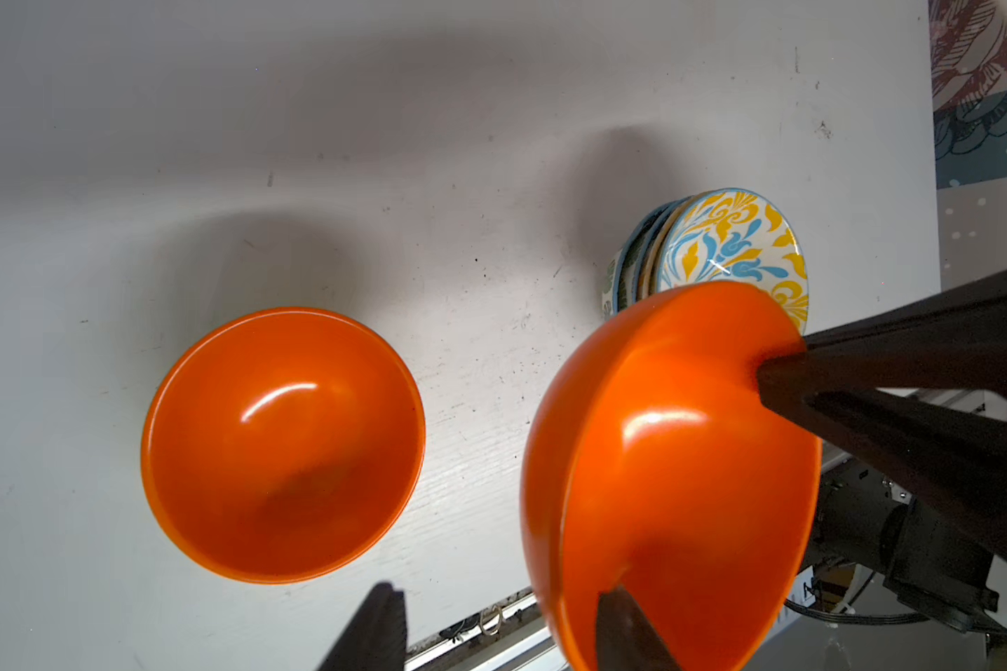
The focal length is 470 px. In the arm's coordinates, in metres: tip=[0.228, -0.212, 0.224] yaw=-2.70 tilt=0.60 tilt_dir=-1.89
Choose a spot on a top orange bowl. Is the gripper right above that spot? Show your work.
Top orange bowl: pixel (282, 446)
Going straight down, the gripper lands at: (372, 431)
Error right in the picture ~ -0.043 m
Error up in the picture ~ -0.009 m
Picture right, in the arm's axes = (cos(yaw), sin(yaw)) = (cos(-2.70), sin(-2.70)) = (-0.904, -0.427)
Picture up, in the arm's axes = (-sin(yaw), cos(yaw)) = (0.427, -0.904)
Move = error right * picture right + error up * picture up = -0.043 * (-0.904, -0.427) + (-0.009) * (0.427, -0.904) = (0.035, 0.026) m
Goal = tip + move = (0.228, -0.212) + (0.035, 0.026) = (0.263, -0.186) m
Length of the move = sqrt(0.035**2 + 0.026**2) = 0.044 m
Lined up (within 0.02 m)? 0.044 >= 0.02, so no
